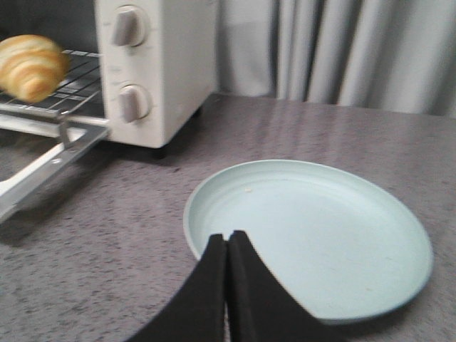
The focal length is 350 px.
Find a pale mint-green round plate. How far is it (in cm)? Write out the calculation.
Location: (347, 249)
Opposite edges: (205, 180), (420, 289)
Size in pixels = √((420 - 205)² + (289 - 180)²) = 241 px
Actual size ≈ 19.7 cm
Depth = focal length · actual size / size in pixels = 350 · 19.7 / 241 = 28.6 cm
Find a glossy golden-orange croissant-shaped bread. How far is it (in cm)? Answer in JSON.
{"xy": [33, 64], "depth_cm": 36.3}
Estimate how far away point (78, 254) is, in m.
0.284
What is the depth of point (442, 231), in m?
0.339
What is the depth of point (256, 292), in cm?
7.8
